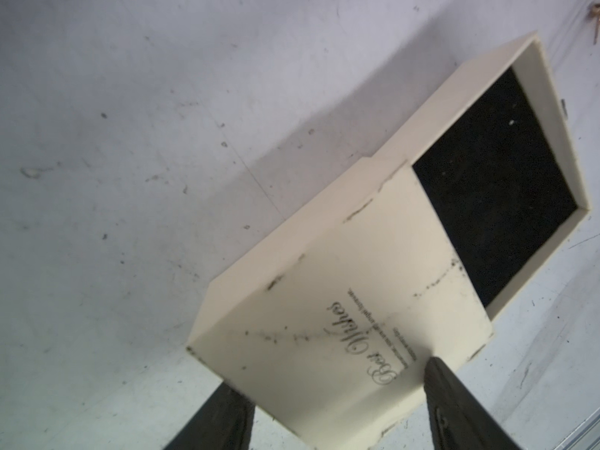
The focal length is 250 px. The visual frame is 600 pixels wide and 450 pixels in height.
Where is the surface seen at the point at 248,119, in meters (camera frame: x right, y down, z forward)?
(-0.017, -0.034, 0.089)

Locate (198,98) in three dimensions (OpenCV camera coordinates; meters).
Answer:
(-0.032, -0.038, 0.085)

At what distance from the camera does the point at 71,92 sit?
0.081 meters

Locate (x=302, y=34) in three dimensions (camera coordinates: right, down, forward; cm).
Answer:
(0.1, -5.9, 8.4)

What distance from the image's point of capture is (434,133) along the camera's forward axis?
0.076m

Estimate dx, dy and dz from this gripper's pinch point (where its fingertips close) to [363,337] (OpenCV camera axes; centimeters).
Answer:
(0.8, -1.7, -1.7)

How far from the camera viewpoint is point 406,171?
0.066m

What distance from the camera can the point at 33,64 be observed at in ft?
0.257

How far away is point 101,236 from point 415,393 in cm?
12.2

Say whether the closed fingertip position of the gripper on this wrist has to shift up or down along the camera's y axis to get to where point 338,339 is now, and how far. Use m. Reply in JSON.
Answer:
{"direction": "up", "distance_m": 0.018}

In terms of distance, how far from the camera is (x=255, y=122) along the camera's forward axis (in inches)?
3.51

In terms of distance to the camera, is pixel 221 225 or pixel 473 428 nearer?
pixel 473 428

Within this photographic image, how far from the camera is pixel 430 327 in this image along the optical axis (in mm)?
82

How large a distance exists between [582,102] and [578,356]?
171 millimetres

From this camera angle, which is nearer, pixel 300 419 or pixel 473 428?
pixel 473 428

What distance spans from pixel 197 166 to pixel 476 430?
0.107m

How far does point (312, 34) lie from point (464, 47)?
62 millimetres

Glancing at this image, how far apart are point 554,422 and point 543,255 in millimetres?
181

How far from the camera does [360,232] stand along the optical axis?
0.222ft

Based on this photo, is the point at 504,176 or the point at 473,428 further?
the point at 504,176

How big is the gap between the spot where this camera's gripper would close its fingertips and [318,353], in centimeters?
2.5

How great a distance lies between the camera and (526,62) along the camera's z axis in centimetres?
7.6

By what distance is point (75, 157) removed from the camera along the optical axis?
0.085 metres

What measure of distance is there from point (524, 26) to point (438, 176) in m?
0.076

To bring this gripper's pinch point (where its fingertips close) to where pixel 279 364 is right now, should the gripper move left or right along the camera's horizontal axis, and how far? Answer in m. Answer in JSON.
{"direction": "left", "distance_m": 0.017}
